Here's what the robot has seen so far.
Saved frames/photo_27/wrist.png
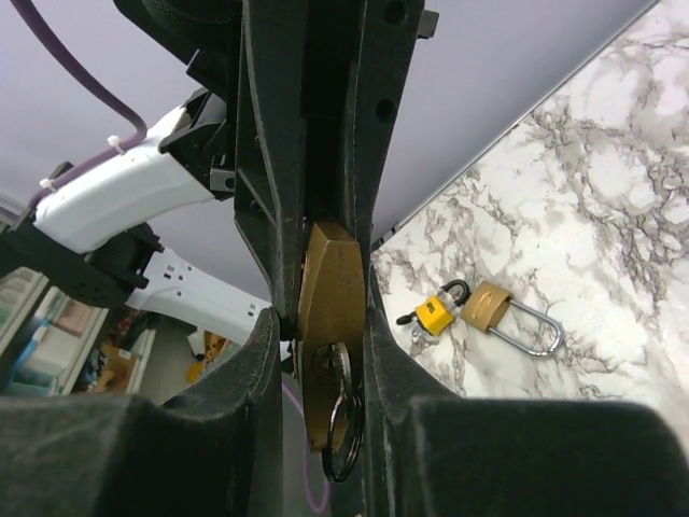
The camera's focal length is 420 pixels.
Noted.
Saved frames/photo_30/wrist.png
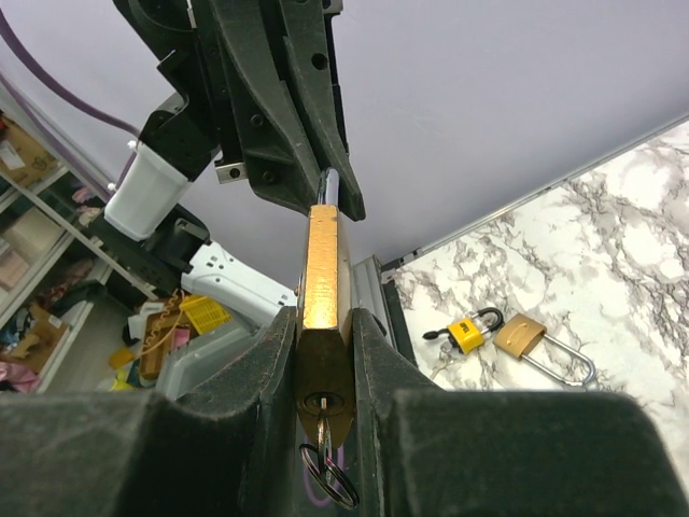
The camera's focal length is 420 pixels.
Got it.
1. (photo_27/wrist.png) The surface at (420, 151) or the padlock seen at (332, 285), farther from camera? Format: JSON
{"estimate": "surface at (420, 151)"}
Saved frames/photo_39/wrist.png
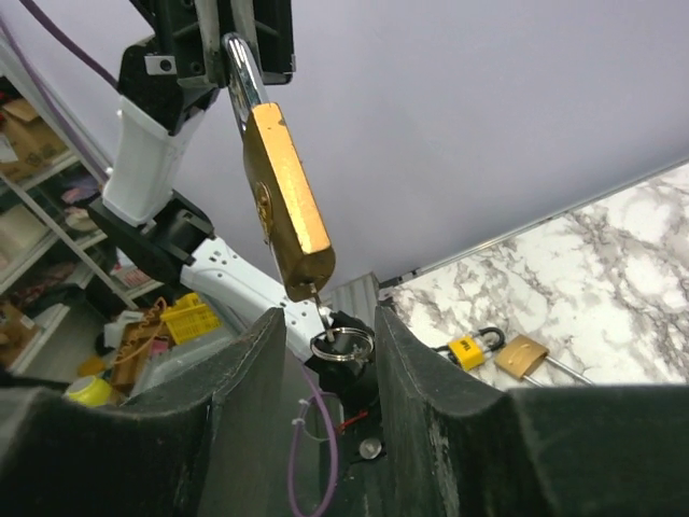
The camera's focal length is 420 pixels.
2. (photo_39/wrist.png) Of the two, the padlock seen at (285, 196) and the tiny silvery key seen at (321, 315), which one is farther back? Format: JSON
{"estimate": "tiny silvery key"}
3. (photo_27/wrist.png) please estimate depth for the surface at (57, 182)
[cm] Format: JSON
{"estimate_cm": 37.3}
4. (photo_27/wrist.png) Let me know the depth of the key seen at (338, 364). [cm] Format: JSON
{"estimate_cm": 12.2}
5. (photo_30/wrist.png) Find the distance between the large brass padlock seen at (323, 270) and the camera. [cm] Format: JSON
{"estimate_cm": 11.3}
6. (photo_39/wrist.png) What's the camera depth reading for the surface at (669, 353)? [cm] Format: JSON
{"estimate_cm": 48.2}
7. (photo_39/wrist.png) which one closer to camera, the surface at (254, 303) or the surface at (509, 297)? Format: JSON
{"estimate": "surface at (254, 303)"}
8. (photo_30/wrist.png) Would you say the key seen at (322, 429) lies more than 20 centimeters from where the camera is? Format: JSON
{"estimate": false}
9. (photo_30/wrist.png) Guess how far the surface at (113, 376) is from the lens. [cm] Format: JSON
{"estimate_cm": 249.2}
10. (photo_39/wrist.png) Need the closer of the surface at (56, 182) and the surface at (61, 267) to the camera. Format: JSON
{"estimate": "surface at (56, 182)"}
